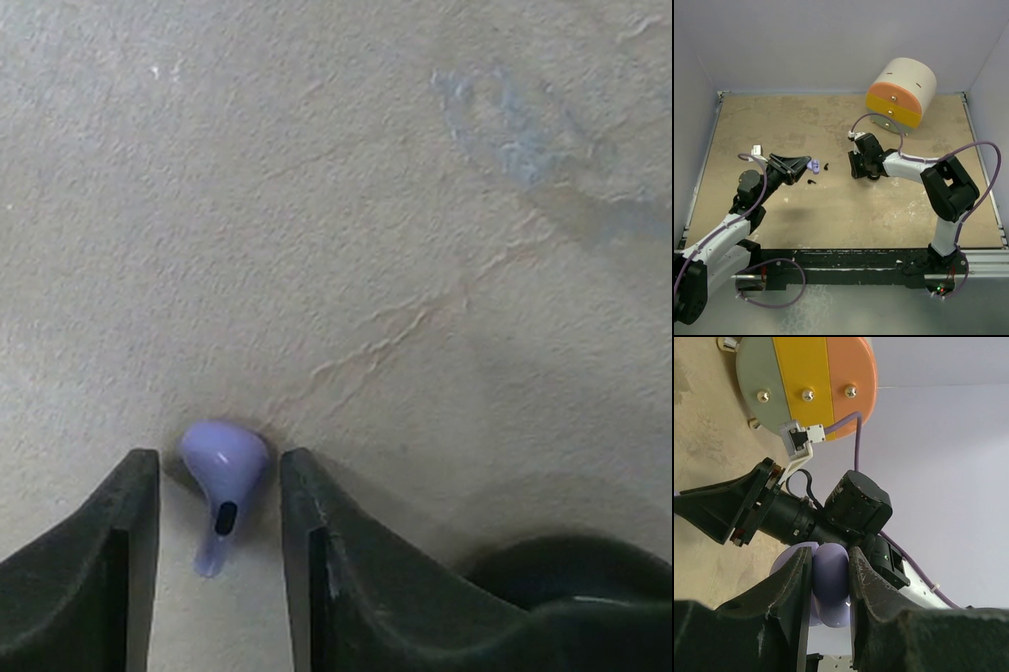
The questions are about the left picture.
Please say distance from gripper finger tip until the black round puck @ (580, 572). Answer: 2.5 inches
